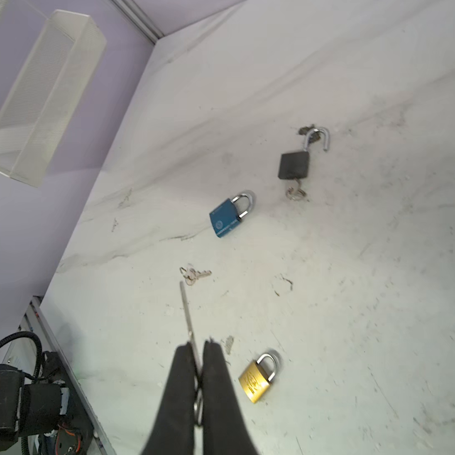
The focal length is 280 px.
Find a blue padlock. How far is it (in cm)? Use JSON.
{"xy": [226, 218], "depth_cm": 35.5}
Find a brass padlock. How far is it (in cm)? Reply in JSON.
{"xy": [254, 382], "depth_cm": 26.5}
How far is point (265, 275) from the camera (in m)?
0.307
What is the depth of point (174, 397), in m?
0.070
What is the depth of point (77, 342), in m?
0.499
